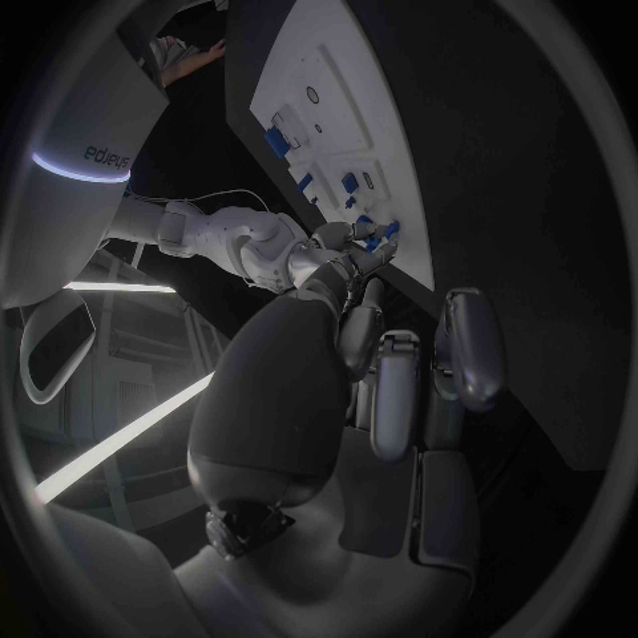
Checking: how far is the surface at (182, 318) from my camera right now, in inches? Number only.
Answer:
103.7
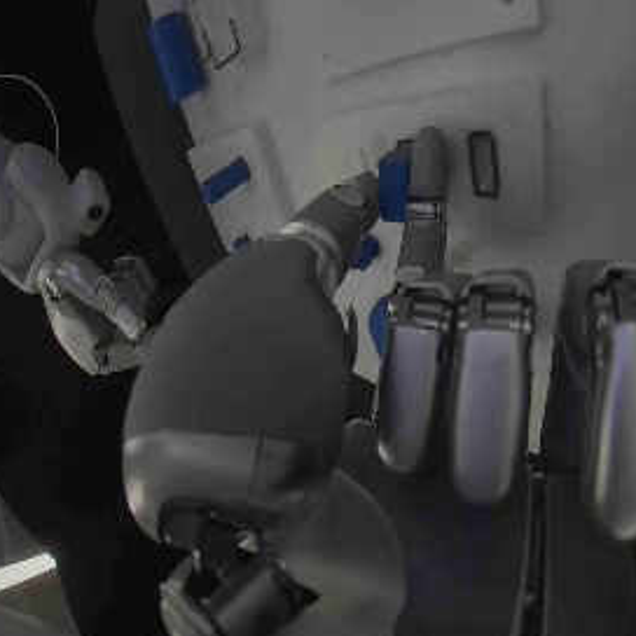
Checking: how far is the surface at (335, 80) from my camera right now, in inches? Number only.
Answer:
5.8
